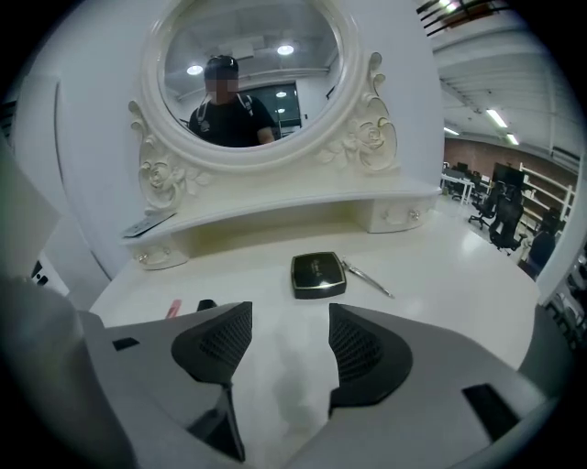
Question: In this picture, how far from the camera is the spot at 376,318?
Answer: The camera is 6.1 cm from the spot at 376,318.

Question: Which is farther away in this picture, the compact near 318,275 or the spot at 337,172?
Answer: the spot at 337,172

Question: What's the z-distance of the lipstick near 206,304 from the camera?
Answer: It's about 14.2 cm away.

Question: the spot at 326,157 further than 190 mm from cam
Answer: yep

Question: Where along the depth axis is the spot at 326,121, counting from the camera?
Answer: It's about 23.4 cm away.

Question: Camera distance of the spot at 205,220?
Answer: Roughly 20.5 cm.

